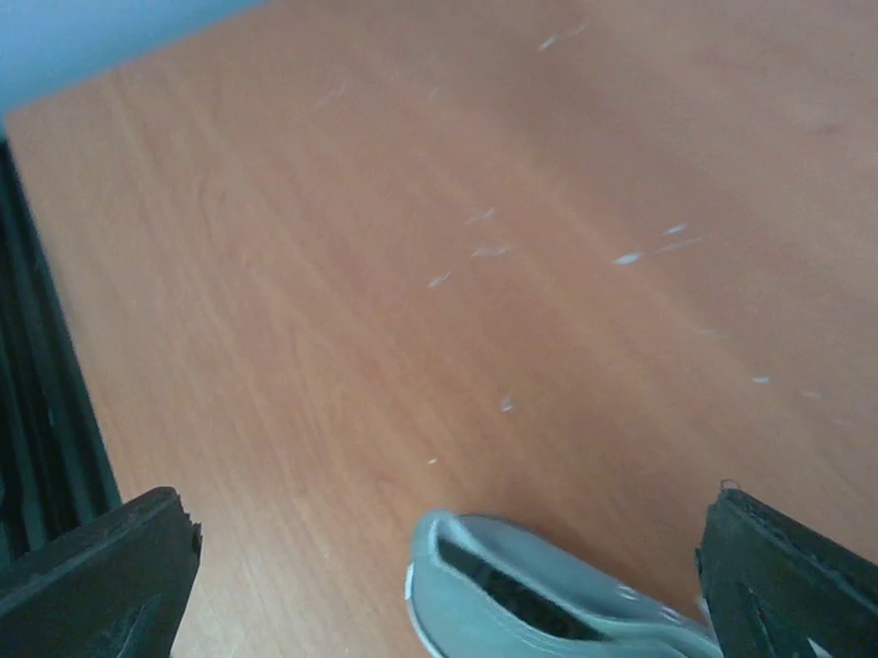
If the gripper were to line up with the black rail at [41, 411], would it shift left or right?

left

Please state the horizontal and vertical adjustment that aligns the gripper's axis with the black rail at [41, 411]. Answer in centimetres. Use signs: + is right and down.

(-24.1, 11.0)

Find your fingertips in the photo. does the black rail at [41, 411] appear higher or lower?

higher

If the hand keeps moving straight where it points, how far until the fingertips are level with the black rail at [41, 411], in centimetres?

18.7

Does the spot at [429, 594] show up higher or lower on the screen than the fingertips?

lower

